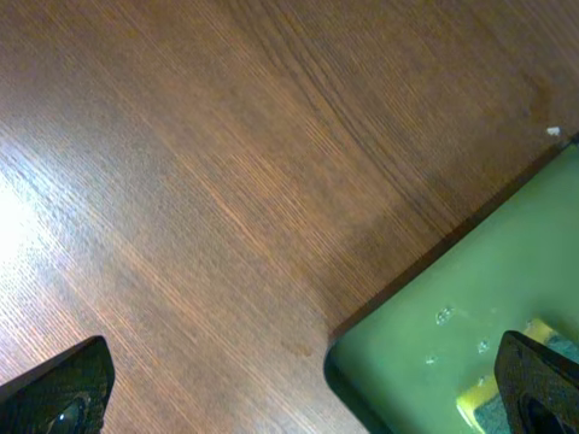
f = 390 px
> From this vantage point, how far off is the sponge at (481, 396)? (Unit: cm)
about 28.7 cm
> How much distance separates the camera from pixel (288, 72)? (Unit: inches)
about 11.6 in
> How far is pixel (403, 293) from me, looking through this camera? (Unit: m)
about 0.294 m
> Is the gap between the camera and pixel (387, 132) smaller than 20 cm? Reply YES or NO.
NO
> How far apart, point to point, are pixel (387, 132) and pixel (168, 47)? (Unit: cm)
about 17.6 cm
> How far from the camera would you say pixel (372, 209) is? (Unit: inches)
about 11.7 in
